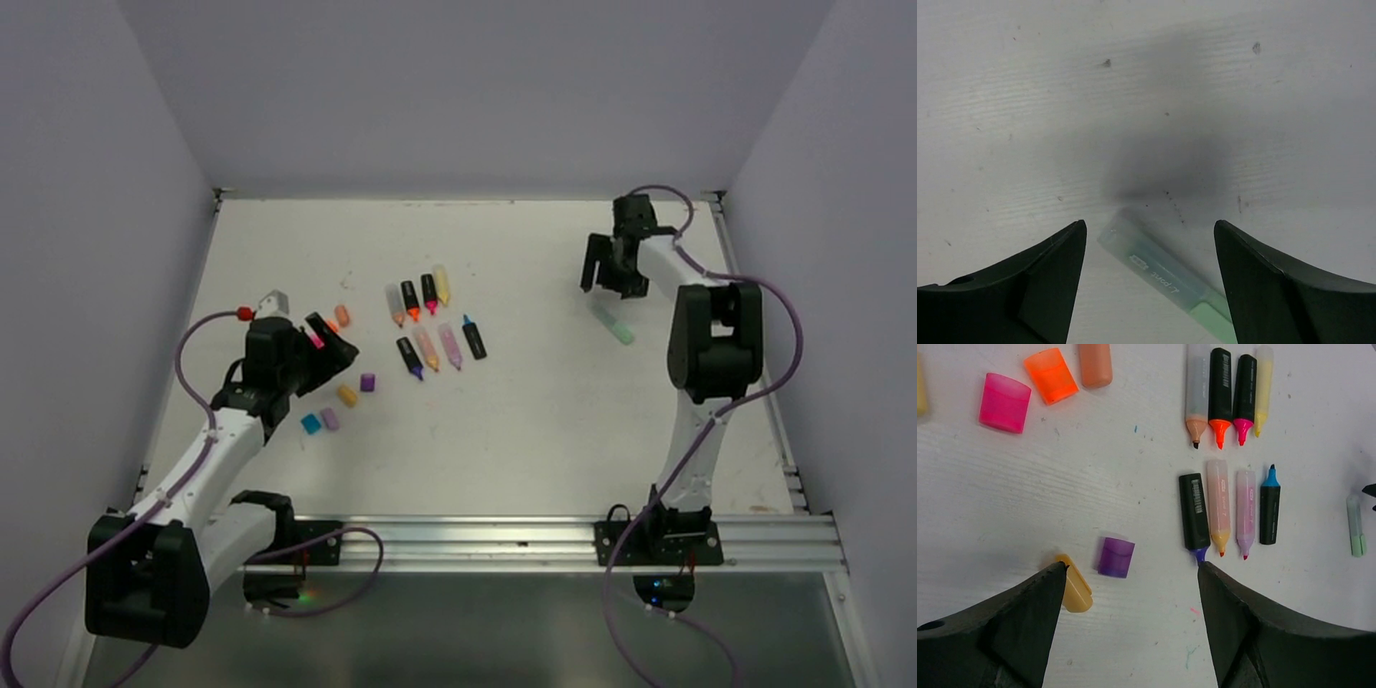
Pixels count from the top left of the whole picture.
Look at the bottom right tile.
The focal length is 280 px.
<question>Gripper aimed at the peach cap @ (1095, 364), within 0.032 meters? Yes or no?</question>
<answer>no</answer>
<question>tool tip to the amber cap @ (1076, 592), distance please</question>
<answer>The fingertips are 0.077 meters from the amber cap @ (1076, 592).</answer>
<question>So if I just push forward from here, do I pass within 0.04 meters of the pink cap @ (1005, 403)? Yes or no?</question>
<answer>no</answer>
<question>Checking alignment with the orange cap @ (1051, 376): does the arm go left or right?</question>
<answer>For the orange cap @ (1051, 376), it's left.</answer>
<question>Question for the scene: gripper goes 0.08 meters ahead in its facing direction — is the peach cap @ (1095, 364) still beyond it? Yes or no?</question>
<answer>yes</answer>
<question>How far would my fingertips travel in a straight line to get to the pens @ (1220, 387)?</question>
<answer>That's about 0.215 meters.</answer>
